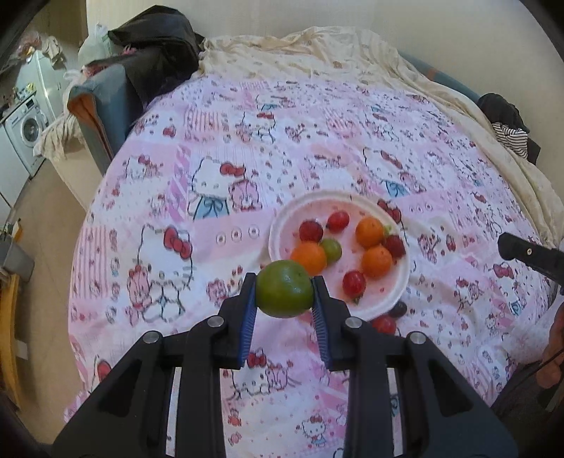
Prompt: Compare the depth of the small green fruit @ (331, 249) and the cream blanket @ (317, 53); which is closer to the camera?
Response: The small green fruit.

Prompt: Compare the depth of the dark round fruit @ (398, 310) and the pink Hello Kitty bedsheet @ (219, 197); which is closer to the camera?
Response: The dark round fruit.

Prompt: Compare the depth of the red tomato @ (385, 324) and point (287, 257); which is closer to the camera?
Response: The red tomato @ (385, 324).

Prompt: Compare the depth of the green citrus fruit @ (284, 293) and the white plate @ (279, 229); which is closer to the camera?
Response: The green citrus fruit.

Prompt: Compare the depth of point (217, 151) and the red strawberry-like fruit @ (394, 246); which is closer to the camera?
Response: The red strawberry-like fruit @ (394, 246).

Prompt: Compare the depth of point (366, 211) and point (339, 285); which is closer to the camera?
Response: Point (339, 285).

